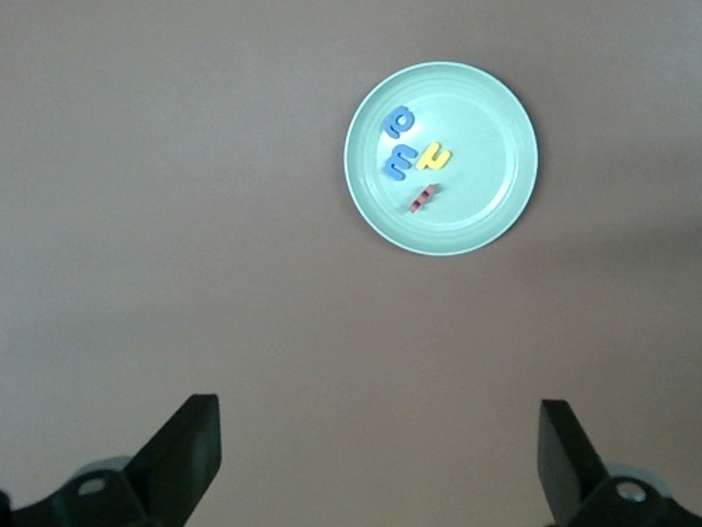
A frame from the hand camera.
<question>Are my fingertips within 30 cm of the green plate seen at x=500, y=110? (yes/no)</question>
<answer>no</answer>
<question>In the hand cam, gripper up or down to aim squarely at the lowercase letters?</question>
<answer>Up, in its own frame.</answer>
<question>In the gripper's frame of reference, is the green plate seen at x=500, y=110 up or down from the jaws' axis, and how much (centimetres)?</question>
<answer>Go 14.0 cm up.</answer>
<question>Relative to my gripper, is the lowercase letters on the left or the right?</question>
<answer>Confirmed: right.</answer>
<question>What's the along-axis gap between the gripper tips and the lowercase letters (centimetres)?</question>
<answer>42.2 cm from the fingertips.</answer>
